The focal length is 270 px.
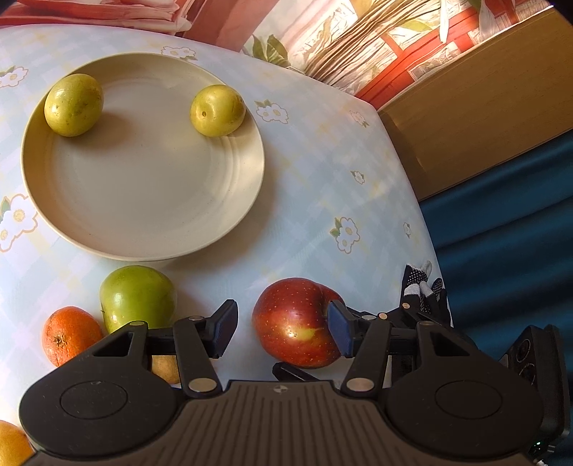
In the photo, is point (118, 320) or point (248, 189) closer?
point (118, 320)

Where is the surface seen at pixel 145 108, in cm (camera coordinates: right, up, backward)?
(-11.7, 11.6, -18.9)

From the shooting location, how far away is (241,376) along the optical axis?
178 mm

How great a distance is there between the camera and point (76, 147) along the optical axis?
14.8 centimetres

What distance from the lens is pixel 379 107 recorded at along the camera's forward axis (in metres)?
0.601

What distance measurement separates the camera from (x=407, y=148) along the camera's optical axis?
661mm

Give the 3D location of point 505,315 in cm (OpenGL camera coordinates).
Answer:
(51.9, -17.0, -44.1)

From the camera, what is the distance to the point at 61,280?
0.127m

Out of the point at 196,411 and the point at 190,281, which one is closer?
the point at 196,411

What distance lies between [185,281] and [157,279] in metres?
0.046

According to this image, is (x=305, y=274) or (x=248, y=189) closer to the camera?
(x=248, y=189)

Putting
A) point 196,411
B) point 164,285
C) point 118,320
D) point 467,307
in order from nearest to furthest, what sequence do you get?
point 196,411, point 118,320, point 164,285, point 467,307

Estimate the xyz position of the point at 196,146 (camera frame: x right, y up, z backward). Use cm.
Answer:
(-7.2, 8.1, -20.9)

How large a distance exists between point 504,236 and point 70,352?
774mm

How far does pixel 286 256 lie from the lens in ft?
0.768

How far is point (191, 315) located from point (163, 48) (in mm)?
291

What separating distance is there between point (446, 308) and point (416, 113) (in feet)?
1.645

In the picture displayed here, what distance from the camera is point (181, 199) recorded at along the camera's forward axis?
7.46 inches

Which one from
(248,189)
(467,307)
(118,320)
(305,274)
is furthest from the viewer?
(467,307)

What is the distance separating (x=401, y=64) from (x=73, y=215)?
645 millimetres

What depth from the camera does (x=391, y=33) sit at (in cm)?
37.4

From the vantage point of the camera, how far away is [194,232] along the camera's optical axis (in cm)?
17.8

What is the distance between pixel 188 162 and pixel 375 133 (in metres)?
0.360
